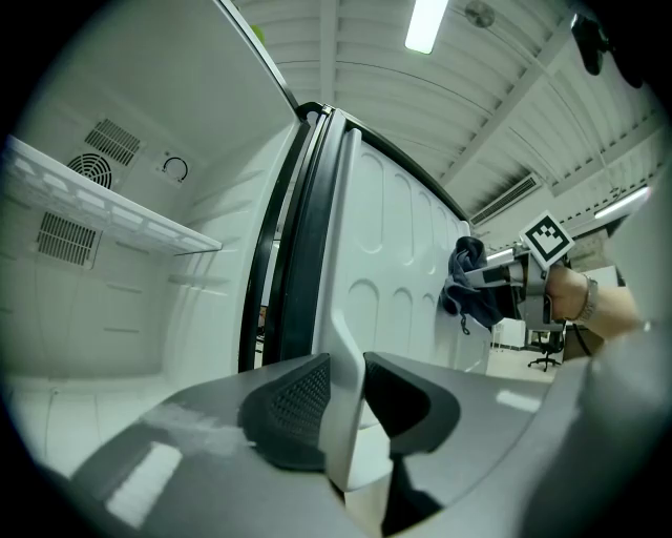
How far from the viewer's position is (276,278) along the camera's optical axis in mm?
115

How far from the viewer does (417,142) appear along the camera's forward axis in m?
1.504

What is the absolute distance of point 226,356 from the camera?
0.360 ft

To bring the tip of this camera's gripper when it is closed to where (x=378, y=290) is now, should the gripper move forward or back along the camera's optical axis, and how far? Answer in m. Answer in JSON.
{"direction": "forward", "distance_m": 0.055}

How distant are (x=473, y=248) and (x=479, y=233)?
3558mm

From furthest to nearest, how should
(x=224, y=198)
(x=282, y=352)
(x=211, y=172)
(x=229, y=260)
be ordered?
(x=211, y=172) → (x=224, y=198) → (x=229, y=260) → (x=282, y=352)

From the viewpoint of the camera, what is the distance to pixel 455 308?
0.215 metres

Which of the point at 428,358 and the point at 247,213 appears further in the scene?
the point at 428,358

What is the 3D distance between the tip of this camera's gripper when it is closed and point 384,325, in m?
0.066

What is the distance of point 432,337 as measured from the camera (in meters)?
0.201

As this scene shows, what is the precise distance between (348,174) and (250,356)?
196 millimetres

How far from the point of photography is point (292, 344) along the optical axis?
10.8 cm

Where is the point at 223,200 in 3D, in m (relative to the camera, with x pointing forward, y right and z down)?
(0.155, -0.143, -0.088)

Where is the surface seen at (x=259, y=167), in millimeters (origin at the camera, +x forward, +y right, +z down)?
(149, -93, -120)

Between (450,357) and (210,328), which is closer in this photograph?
(210,328)

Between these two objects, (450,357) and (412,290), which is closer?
(412,290)

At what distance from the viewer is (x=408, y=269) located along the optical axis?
0.637 feet

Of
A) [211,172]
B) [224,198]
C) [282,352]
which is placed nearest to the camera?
[282,352]

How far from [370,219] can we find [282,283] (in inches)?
4.61

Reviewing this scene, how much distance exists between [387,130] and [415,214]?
2.035 meters

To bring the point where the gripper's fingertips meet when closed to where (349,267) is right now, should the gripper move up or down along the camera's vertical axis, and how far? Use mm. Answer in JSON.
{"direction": "up", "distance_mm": 59}

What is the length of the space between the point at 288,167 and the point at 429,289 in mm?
244

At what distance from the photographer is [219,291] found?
0.404 ft

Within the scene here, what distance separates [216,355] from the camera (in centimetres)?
11.2

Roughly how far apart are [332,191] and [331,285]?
8.7 cm

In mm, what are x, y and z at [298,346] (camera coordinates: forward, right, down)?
(110, -32, 54)

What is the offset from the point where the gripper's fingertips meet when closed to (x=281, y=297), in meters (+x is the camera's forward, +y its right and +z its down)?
(0.001, -0.052, -0.035)
